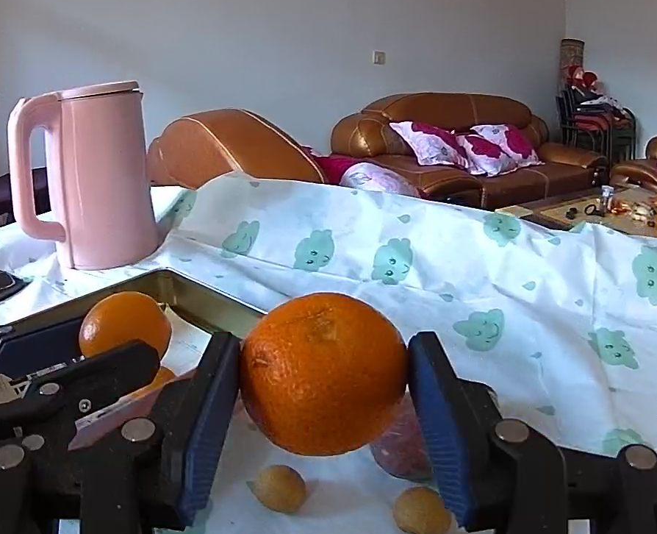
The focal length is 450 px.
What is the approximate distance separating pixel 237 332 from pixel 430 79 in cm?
327.3

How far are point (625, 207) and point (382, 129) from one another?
59.06 inches

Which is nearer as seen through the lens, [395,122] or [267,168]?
[267,168]

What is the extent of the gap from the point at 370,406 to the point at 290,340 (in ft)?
0.084

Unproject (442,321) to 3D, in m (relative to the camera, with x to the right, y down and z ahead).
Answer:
(0.102, 0.049, 0.396)

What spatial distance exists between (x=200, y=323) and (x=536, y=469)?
351 millimetres

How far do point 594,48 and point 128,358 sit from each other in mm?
5001

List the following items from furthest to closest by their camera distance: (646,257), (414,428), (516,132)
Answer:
(516,132) → (646,257) → (414,428)

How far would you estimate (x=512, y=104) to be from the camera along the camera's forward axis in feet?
10.967

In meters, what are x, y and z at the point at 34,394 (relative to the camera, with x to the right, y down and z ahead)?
(-0.092, 0.043, 0.117)

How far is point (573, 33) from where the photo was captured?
379.3 cm

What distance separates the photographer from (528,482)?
0.210 ft

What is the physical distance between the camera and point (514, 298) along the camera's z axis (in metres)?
0.412

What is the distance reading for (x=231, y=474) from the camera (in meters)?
0.236

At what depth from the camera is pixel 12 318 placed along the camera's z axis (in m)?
0.362

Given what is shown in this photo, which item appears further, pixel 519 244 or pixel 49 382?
pixel 519 244

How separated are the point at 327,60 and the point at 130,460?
296.5 centimetres

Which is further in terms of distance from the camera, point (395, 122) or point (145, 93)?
point (395, 122)

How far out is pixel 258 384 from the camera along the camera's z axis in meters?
0.111

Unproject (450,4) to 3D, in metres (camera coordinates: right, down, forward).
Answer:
(0.976, -2.041, 3.031)

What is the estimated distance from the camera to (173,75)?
2263 mm

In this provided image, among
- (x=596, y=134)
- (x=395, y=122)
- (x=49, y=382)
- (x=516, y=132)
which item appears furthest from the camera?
(x=596, y=134)

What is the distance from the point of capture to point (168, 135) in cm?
171.7
